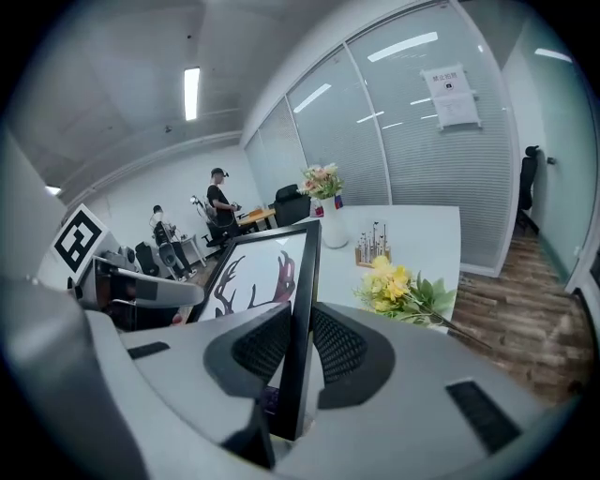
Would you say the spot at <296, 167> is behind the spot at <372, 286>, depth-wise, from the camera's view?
Yes.
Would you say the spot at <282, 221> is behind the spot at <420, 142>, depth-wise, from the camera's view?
Yes.
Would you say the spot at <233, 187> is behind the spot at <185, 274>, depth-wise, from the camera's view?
Yes.
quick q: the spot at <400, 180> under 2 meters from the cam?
Yes.
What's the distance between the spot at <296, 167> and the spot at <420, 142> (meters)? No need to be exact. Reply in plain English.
distance from the spot at <296, 167> to the spot at <420, 142> is roughly 1.8 meters
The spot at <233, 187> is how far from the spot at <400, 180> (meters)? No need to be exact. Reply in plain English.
The actual distance between the spot at <400, 180> and the spot at <233, 187> is close to 3.9 meters.
